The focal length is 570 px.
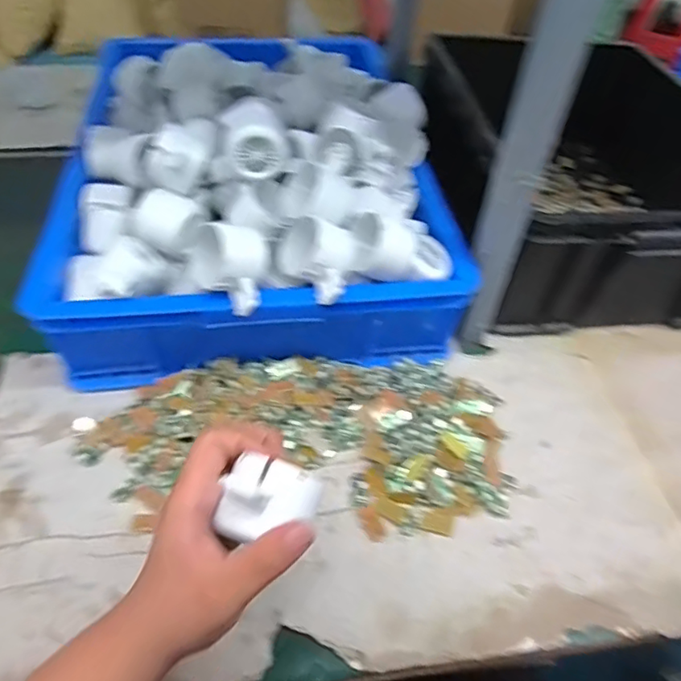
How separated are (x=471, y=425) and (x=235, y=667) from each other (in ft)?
0.976

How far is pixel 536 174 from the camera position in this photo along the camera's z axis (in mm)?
481

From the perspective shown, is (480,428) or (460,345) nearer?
(480,428)

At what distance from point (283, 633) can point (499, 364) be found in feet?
1.163

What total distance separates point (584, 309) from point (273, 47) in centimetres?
59.0

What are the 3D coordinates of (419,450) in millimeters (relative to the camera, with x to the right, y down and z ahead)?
(75, 104, 538)

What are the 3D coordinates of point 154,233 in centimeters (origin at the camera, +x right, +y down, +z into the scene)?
(-18.3, -10.5, 55.6)

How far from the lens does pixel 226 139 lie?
0.553m

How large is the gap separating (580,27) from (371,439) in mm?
378

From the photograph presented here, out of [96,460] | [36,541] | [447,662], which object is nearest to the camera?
[447,662]

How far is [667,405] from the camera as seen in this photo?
2.003ft

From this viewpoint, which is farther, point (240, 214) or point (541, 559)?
point (240, 214)

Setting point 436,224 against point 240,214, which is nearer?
point 240,214

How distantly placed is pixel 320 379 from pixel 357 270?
0.428 feet

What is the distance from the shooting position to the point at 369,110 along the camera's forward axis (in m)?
0.680

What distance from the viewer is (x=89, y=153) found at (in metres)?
0.630

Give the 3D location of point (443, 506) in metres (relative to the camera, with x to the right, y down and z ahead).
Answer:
(0.092, 0.148, 0.506)

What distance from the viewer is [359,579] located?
466 mm

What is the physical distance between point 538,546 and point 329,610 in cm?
18.9

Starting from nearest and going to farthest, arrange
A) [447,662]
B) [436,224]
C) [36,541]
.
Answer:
1. [447,662]
2. [36,541]
3. [436,224]

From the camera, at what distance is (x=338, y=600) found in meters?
0.452

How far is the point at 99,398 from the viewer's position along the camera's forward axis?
56.9 cm

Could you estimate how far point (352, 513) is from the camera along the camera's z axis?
0.502 meters
